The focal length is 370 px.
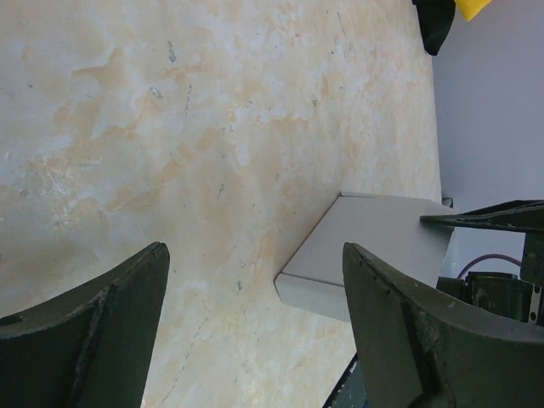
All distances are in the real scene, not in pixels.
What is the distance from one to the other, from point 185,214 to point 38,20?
10.9 cm

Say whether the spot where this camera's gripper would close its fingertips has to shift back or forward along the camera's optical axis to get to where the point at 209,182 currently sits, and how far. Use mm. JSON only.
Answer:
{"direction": "forward", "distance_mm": 67}

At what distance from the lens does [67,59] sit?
0.148 m

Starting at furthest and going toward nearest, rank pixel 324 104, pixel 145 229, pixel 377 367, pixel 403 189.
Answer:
1. pixel 403 189
2. pixel 324 104
3. pixel 145 229
4. pixel 377 367

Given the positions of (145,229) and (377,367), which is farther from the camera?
(145,229)

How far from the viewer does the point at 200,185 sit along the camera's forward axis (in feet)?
0.690

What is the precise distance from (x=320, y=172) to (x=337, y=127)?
56 millimetres

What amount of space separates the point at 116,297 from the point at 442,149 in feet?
2.558

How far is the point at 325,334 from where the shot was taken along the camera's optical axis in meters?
0.340

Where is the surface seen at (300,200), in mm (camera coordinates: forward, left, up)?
(299, -22, 3)

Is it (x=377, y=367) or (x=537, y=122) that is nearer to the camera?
(x=377, y=367)

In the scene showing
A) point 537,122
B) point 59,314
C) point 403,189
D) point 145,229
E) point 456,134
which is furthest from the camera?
point 456,134

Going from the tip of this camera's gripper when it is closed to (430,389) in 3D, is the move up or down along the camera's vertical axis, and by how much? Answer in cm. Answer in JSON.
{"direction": "down", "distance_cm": 1.9}

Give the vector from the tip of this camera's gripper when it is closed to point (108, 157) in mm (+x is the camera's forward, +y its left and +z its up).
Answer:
(14, 67, 40)

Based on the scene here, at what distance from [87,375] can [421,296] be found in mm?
80

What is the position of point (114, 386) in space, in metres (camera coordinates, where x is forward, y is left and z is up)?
(0.092, 0.041, -0.047)

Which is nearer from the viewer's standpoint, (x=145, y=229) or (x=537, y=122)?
(x=145, y=229)

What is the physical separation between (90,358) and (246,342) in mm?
178

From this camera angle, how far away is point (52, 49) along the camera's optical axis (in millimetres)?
143

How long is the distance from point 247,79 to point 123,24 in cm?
9.3

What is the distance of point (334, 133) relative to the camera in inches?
13.71

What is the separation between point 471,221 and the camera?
0.252 metres

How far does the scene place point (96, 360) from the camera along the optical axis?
3.21 inches

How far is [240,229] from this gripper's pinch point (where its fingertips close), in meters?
0.091

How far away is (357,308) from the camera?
128 mm

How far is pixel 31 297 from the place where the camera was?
0.138 metres

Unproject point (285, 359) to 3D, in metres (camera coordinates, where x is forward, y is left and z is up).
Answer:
(0.285, -0.010, -0.120)
